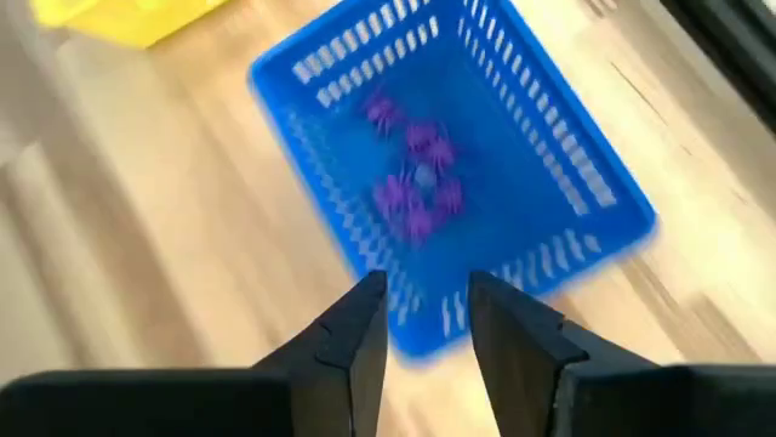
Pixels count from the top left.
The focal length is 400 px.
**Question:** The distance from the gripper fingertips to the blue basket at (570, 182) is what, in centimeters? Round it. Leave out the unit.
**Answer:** 11

